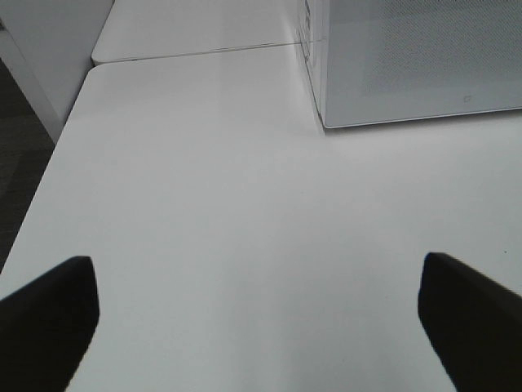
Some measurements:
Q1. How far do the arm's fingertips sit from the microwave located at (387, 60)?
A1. About 15.8 inches

